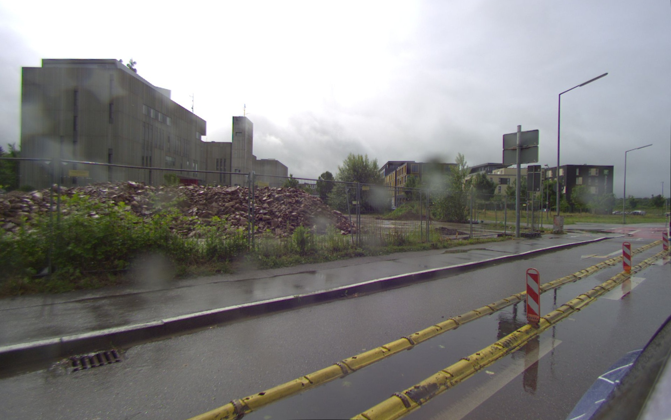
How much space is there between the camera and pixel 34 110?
6131cm

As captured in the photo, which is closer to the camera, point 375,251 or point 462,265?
point 462,265

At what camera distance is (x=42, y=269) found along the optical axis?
5778 mm

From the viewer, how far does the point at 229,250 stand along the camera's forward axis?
7.56m

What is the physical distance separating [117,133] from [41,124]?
1382 cm

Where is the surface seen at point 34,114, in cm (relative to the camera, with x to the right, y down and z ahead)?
(-5245, -1553, 6134)

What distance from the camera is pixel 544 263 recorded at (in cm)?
982

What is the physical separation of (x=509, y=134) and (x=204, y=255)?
15467mm

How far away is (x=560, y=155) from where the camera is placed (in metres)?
20.9

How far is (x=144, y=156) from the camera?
68.9 m

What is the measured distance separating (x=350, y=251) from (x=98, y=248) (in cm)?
569

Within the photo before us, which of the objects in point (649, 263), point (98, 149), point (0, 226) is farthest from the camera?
point (98, 149)

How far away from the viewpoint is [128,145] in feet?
209

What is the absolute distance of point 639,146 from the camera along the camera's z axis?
40058mm

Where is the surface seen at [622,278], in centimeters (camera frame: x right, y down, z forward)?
(627, 149, 746)

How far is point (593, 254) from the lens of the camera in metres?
11.9

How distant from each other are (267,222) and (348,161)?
38.1m

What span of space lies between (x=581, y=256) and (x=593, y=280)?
3932 millimetres

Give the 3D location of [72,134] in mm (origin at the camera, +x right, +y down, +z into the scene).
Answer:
(-45534, -12096, 61221)

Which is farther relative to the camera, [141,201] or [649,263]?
[141,201]

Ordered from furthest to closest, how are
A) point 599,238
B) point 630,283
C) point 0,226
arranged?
point 599,238 > point 630,283 > point 0,226

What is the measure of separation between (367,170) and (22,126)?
61.6m

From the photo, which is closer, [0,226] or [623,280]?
[0,226]
